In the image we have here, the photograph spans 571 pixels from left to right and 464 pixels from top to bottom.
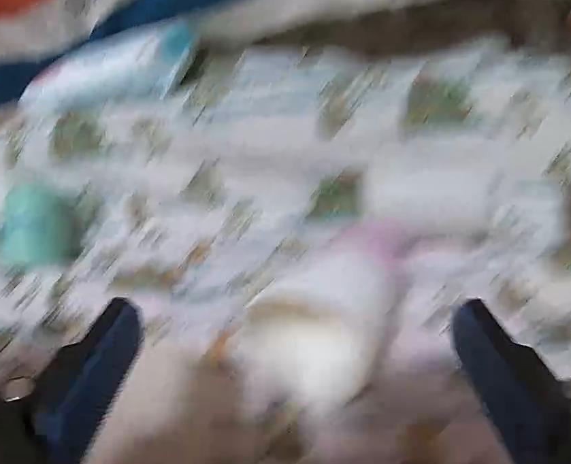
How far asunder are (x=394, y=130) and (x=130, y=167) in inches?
11.43

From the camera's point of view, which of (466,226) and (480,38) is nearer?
(466,226)

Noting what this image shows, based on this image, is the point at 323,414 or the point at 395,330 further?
the point at 395,330

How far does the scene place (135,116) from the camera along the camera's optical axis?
41.8 cm

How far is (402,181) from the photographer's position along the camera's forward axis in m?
0.337

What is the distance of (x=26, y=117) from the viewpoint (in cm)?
44.4

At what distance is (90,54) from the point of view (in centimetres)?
44.4

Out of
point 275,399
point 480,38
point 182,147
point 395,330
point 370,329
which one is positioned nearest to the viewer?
point 370,329

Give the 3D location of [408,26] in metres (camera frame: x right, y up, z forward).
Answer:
(0.160, 0.266, 0.482)

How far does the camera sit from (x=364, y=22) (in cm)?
49.0

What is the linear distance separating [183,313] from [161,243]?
0.450 ft

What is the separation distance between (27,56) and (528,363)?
620 millimetres

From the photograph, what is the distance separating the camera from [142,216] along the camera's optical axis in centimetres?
47.9

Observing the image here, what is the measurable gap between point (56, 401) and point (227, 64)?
0.474 metres

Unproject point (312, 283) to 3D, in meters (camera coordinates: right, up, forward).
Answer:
(0.014, -0.027, 0.217)

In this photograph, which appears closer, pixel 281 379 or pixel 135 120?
pixel 281 379

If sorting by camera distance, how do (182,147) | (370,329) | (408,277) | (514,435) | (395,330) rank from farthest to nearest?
(182,147)
(408,277)
(395,330)
(370,329)
(514,435)

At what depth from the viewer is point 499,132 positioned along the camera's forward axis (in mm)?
382

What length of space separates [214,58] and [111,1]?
6.33 inches

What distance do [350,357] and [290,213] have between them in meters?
0.262

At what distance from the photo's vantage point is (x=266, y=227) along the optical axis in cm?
45.2

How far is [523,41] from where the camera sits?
375mm

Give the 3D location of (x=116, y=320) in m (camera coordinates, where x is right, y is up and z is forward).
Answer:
(-0.043, -0.023, 0.100)
